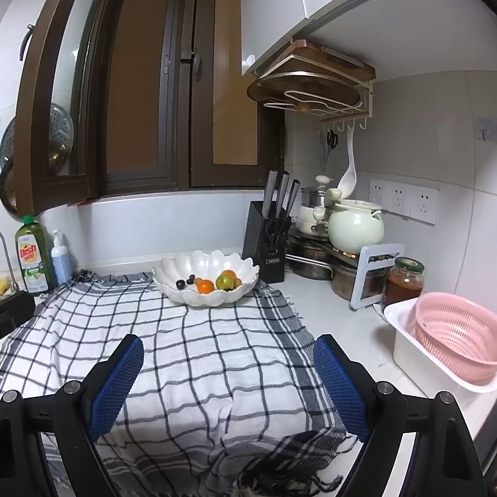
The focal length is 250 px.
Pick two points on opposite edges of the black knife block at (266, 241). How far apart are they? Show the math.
True size ≈ 12.7 cm
Endpoints: (244, 239), (285, 244)
Size in the image = sqrt((285 - 244)^2 + (244 - 239)^2) = 41 px
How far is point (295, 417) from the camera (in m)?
0.291
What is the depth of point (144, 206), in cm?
72.9
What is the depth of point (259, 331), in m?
0.507
